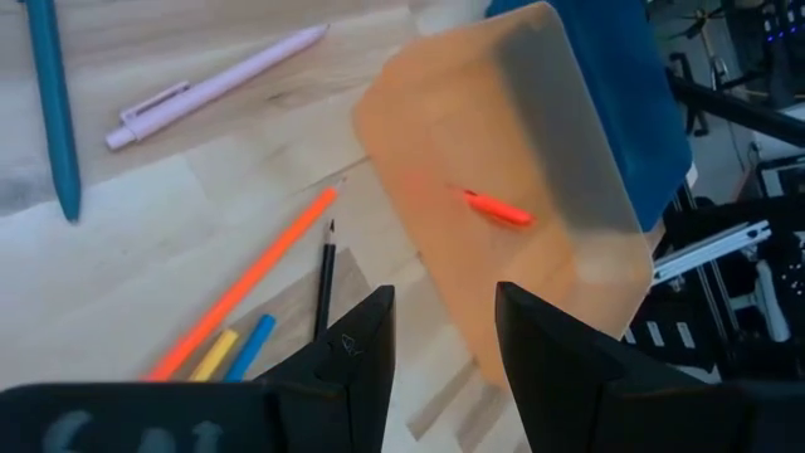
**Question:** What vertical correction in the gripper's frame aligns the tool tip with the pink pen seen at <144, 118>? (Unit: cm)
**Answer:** The up/down offset of the pink pen seen at <144, 118> from the tool axis, in the end effector's frame, is 4.0 cm up.

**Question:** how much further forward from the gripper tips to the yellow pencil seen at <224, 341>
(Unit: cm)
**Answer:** 7.0 cm more.

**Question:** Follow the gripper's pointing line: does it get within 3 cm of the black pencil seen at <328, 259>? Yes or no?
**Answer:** No.

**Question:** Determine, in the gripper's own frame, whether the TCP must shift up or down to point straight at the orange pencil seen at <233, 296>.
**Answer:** It's down.

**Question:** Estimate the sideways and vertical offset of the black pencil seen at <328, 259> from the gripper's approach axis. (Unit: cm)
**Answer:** The gripper should go 5.6 cm left and 4.3 cm down.

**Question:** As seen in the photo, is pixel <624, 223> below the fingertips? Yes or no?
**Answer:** No.

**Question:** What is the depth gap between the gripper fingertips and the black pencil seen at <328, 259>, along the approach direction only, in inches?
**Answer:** 4.8 in.

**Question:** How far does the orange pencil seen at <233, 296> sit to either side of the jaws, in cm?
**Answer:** Approximately 9.8 cm left.

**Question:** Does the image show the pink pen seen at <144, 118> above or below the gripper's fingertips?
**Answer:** In the image, the pink pen seen at <144, 118> is above the gripper's fingertips.

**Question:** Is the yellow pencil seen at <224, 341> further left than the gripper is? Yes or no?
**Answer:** Yes.

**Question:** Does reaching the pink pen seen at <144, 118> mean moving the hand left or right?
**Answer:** Looks like left.

